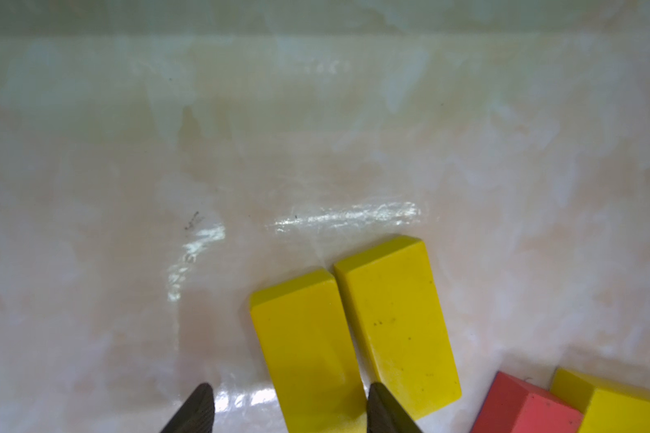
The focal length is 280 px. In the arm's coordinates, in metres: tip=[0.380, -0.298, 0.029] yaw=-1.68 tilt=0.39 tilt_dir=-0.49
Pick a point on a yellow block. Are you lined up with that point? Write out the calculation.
Yellow block: pixel (389, 293)
Going straight down, the gripper lands at: (293, 395)
Error right in the image ≈ 0.034 m
Error up in the image ≈ 0.033 m
Image right, in the arm's axes = (cos(yaw), sin(yaw)) = (cos(-1.68), sin(-1.68)) = (-0.109, -0.994)
Image up, in the arm's axes = (-sin(yaw), cos(yaw)) = (0.994, -0.109)
Move = error right * image right + error up * image up = 0.034 * (-0.109, -0.994) + 0.033 * (0.994, -0.109) = (0.029, -0.037) m
Goal = tip + move = (0.380, -0.298) + (0.029, -0.037) = (0.409, -0.335) m
Distance to move = sqrt(0.029^2 + (-0.037)^2) = 0.047 m
Lined up (within 0.02 m)? 0.047 >= 0.02, so no
